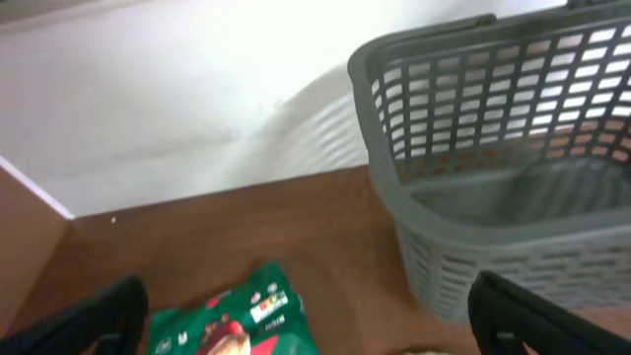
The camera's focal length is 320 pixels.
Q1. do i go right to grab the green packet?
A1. nope

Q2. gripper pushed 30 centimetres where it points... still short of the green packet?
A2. nope

